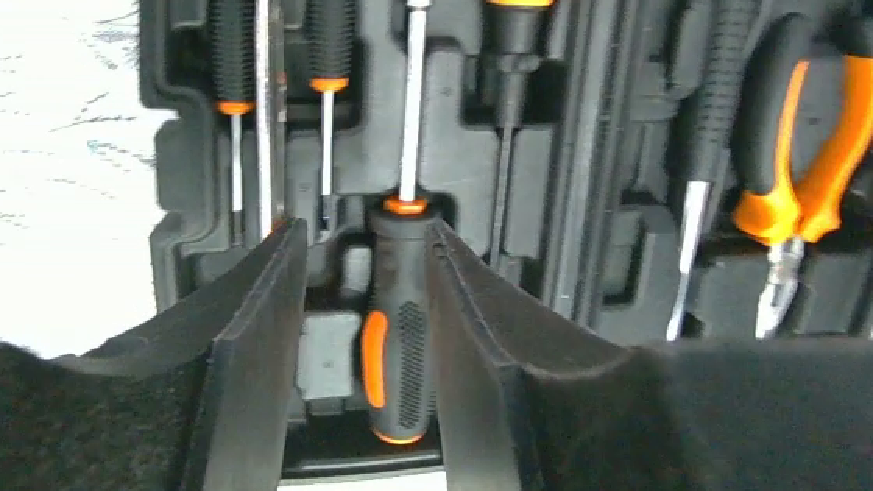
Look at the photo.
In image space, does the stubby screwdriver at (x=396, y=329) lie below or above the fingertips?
Below
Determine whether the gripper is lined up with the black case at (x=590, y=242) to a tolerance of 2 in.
Nope
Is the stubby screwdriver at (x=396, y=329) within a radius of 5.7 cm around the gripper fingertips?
Nope
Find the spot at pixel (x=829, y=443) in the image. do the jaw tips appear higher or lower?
Higher
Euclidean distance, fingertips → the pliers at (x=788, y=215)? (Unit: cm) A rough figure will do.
About 19 cm
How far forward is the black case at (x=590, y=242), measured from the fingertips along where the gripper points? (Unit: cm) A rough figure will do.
About 4 cm
